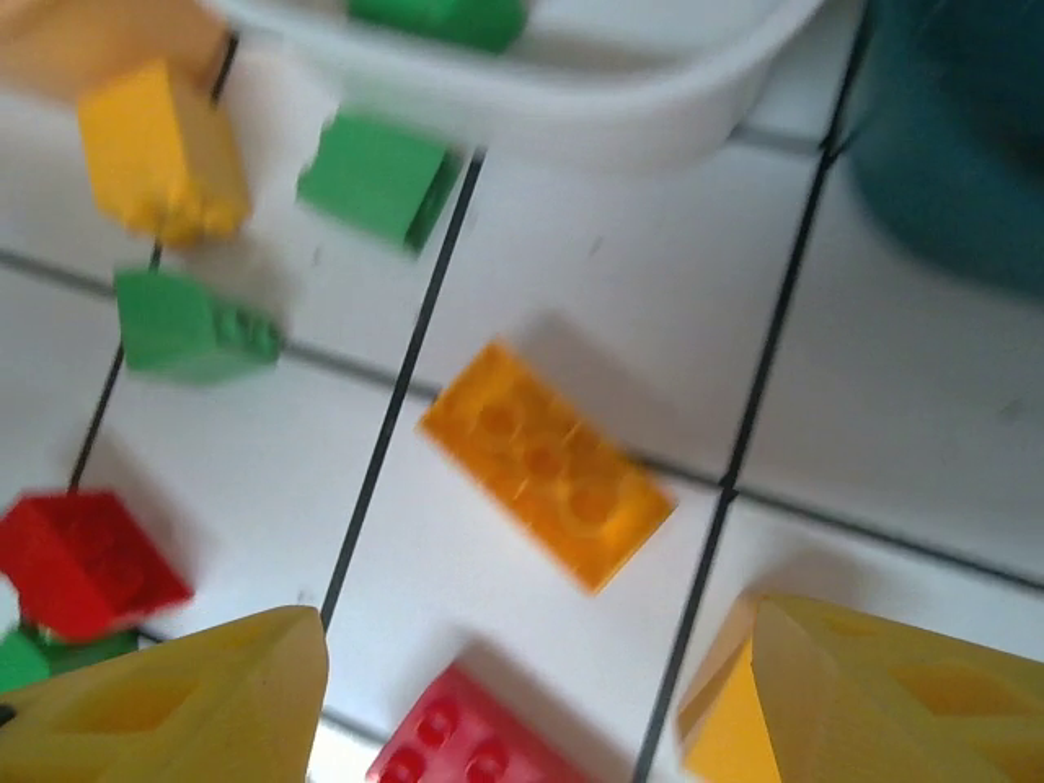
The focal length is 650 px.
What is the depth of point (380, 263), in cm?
20.3
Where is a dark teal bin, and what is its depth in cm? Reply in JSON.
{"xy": [948, 129], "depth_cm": 11.4}
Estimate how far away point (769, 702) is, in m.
0.088
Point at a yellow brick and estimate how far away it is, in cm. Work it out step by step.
Location: (516, 436)
Endpoints: (460, 377), (636, 550)
Size in pixels = sqrt((636 - 460)^2 + (550 - 377)^2) = 247 px
Real size ≈ 6.3 cm
Depth = focal length * real size / size in pixels = 650 * 6.3 / 247 = 16.6 cm
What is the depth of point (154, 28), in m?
0.189
